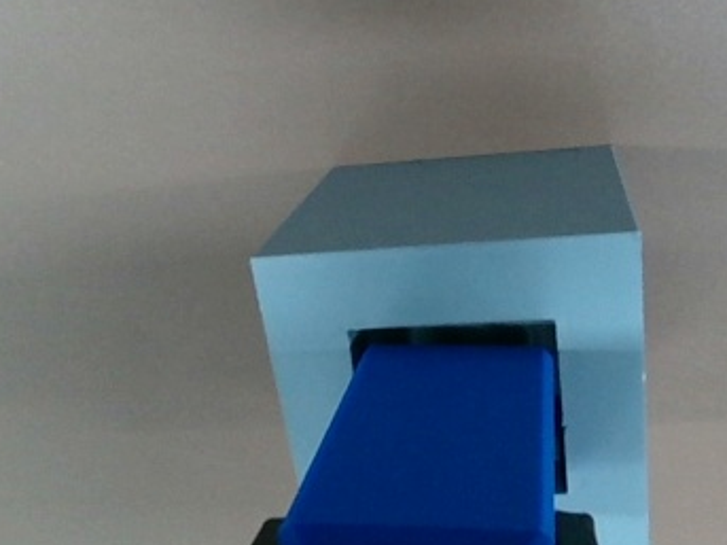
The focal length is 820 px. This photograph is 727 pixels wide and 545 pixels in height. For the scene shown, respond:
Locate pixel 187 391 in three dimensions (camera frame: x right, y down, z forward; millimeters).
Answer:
(-63, 43, 313)

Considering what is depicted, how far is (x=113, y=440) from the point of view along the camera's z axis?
32.8 cm

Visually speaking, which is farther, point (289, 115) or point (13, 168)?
point (13, 168)

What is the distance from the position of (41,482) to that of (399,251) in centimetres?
22.2

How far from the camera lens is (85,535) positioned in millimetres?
349

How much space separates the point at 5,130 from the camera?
28.7 centimetres

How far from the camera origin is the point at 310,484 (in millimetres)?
152

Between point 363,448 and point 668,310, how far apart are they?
0.144 m

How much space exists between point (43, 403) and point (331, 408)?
16.4 cm

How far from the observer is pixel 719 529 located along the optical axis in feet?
0.953

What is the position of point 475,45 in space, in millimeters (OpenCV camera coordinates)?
(34, -69, 243)

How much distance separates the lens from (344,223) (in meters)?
0.212

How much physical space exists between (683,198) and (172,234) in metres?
0.170

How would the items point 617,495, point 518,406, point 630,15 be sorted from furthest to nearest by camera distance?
point 630,15
point 617,495
point 518,406

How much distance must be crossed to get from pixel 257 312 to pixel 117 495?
104 millimetres

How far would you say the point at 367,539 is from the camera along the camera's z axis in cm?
13.9

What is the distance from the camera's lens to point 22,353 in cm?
32.0

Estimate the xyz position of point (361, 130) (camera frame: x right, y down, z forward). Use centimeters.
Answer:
(0.0, -4.5, 26.1)

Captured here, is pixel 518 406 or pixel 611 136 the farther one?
pixel 611 136

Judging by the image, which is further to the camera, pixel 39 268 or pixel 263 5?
pixel 39 268

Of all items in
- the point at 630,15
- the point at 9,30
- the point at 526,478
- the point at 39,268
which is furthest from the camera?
the point at 39,268

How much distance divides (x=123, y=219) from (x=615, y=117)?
0.167 meters

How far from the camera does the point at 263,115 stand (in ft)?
0.873
